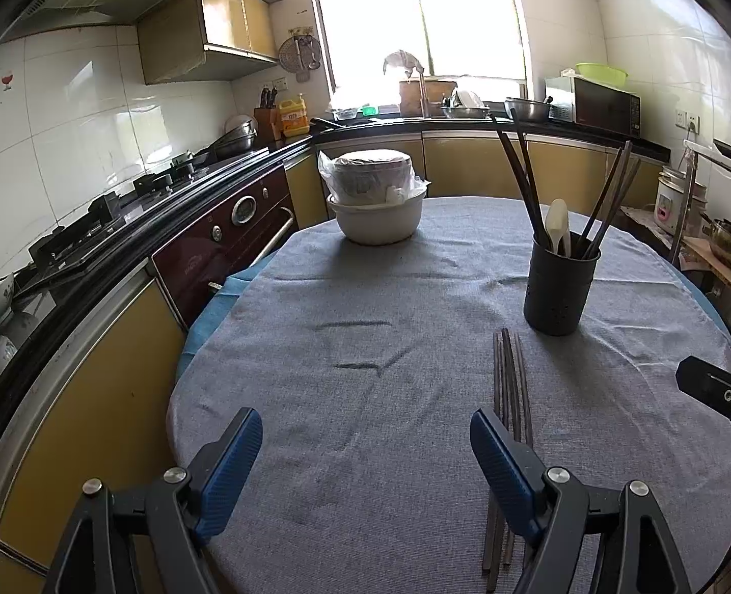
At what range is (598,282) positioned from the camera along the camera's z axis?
379 millimetres

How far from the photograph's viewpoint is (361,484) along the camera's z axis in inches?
8.32

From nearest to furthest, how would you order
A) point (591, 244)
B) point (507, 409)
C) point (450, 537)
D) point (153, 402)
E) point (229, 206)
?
point (450, 537) < point (507, 409) < point (591, 244) < point (153, 402) < point (229, 206)

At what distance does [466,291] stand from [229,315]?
1.093 ft

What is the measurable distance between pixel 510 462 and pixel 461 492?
0.155 meters

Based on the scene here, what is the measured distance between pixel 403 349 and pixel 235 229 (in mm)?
445

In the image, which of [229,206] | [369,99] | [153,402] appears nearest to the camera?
[153,402]

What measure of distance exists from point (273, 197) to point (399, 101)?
3.828ft

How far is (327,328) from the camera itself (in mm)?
376

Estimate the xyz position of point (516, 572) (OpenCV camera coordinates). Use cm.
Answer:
(10.4, 18.2, 12.9)

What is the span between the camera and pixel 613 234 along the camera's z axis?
0.510 m

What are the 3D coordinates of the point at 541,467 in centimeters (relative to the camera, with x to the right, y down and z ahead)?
(5.2, 4.8, 7.0)

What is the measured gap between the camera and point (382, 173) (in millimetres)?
475

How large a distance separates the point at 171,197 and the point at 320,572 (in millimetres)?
592

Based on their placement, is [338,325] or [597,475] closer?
[597,475]

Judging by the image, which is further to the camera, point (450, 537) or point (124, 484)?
point (124, 484)

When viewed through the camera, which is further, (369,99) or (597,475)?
(369,99)

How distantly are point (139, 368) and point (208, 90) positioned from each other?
1.547 meters

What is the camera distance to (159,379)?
0.359 metres

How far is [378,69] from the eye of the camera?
4.643 feet

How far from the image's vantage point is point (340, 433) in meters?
0.253

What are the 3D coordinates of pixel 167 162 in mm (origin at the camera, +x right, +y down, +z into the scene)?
(-796, -573, 1008)

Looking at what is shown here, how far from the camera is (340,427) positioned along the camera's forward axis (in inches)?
10.18
